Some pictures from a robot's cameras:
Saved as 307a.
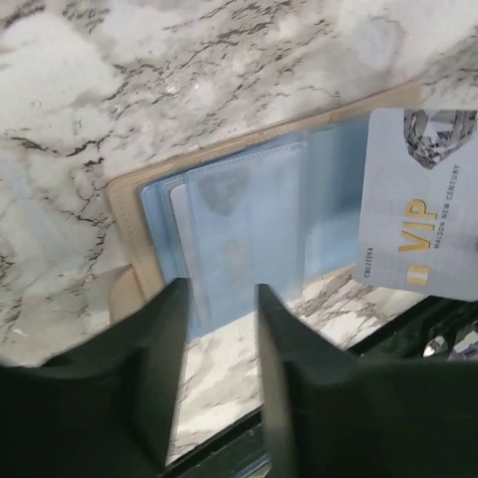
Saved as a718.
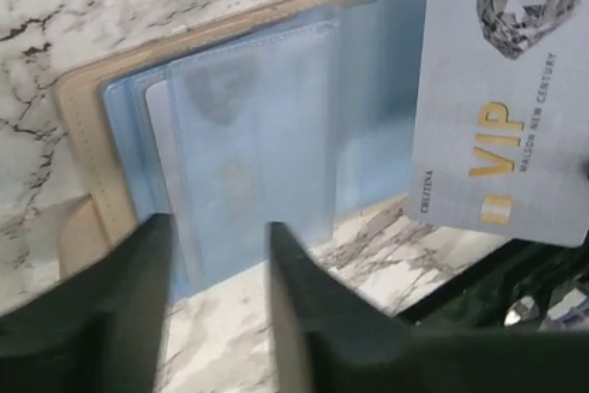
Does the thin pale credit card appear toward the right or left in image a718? right
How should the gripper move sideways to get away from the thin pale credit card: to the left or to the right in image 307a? left
